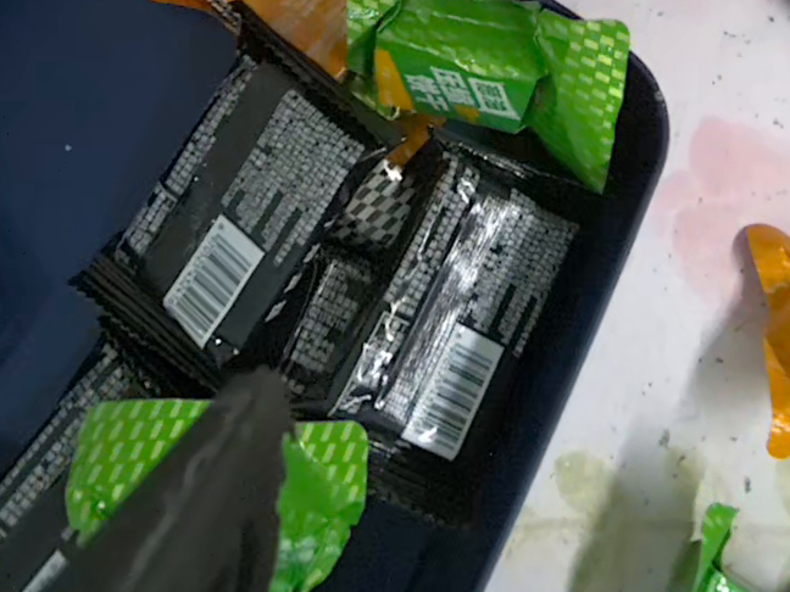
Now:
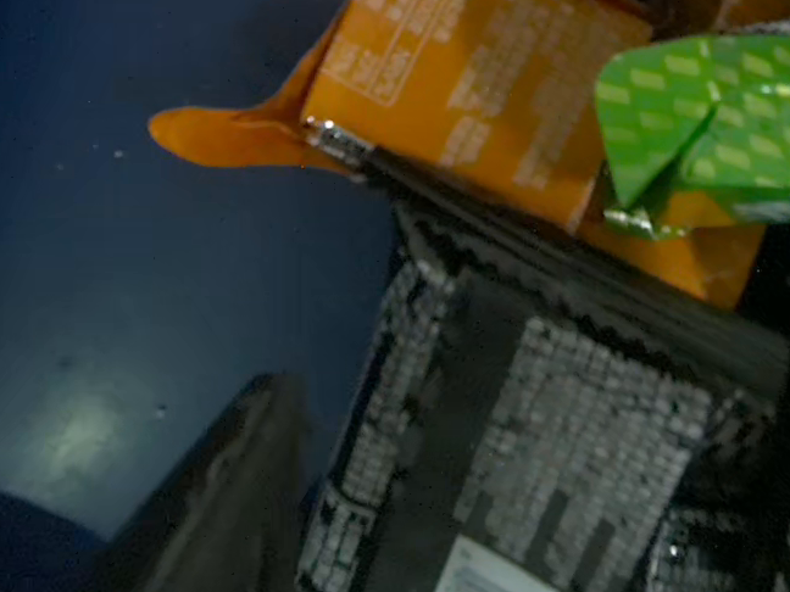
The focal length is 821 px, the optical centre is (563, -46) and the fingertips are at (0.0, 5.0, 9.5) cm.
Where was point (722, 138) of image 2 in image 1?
[399, 22]
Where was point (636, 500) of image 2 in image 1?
[316, 196]
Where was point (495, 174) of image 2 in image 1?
[300, 43]
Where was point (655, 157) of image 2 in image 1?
[367, 21]
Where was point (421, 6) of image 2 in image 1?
out of view
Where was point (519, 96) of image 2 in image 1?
[320, 10]
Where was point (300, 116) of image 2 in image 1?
out of view
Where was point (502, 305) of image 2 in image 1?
[279, 79]
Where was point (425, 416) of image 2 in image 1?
[221, 139]
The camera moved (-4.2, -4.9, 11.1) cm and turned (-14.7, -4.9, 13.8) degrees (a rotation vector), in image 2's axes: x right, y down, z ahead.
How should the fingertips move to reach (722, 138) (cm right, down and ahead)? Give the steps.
Match in image 1: (399, 22)
Lens distortion: small
Corrected for the turn = (399, 22) rotated by (14.7, 4.9, -13.8) degrees = (465, -159)
Disparity in y = -159 - 138 = -297 px
Pixels from centre = -159 - (-46) = -113 px
Depth = (focal length * move down - pixels from centre * move ahead) / disparity = (821 * (-4.9) - (-113) * 11.1) / (-297) = (-4022.9 - (-1254.3)) / (-297) = -2768.6 / (-297) = 9.3 cm
Right of the camera = (x - centre x) * depth / focal length = (722 - 563) * 9.3 / 821 = 1.8 cm
Down from the camera = (y - centre y) * depth / focal length = (138 - (-46)) * 9.3 / 821 = 2.1 cm
Offset = (right, down, depth) - fingertips = (1.8, 2.1, 9.3) - (0.0, 5.0, 9.5) = (1.8, -2.9, -0.2) cm
Between the fingers? no
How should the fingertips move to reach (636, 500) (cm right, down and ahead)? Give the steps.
Match in image 1: (316, 196)
Lens distortion: small
Corrected for the turn = (316, 196) rotated by (14.7, 4.9, -13.8) degrees = (436, 18)
Disparity in y = 18 - 500 = -482 px
Pixels from centre = 18 - (-46) = 64 px
Depth = (focal length * move down - pixels from centre * move ahead) / disparity = (821 * (-4.9) - 64 * 11.1) / (-482) = (-4022.9 - 710.4) / (-482) = -4733.3 / (-482) = 9.8 cm
Right of the camera ≈ 0.9 cm
Down from the camera ≈ 6.1 cm
Offset = (right, down, depth) - fingertips = (0.9, 6.1, 9.8) - (0.0, 5.0, 9.5) = (0.9, 1.1, 0.3) cm
Between the fingers? maybe
